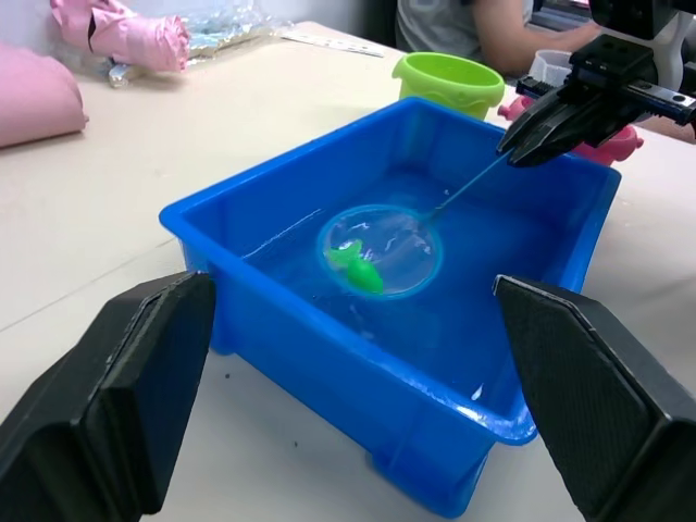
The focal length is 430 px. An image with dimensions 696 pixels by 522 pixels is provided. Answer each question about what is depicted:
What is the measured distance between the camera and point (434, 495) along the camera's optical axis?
0.610ft

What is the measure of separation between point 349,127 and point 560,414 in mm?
287

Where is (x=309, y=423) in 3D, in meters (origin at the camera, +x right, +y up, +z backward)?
(-0.017, -0.084, -0.217)

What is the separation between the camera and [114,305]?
70 millimetres

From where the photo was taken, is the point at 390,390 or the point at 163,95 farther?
the point at 163,95

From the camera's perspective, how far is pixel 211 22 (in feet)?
2.406

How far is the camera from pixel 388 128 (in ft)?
1.236

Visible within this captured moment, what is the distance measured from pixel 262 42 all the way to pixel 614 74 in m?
0.663

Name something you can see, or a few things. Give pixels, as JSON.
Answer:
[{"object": "small round net", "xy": [381, 252]}]

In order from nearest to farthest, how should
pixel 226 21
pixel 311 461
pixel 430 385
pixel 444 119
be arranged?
pixel 430 385
pixel 311 461
pixel 444 119
pixel 226 21

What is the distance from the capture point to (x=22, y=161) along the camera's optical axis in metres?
0.389

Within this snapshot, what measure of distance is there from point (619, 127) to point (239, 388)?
27.4 cm

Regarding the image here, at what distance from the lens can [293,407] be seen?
0.732 ft

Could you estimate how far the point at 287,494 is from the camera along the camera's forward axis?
191 millimetres

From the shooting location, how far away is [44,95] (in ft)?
1.332

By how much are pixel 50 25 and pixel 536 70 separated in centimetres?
60.9

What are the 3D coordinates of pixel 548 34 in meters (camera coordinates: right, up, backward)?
(0.429, 0.466, -0.887)

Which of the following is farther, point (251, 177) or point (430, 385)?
point (251, 177)
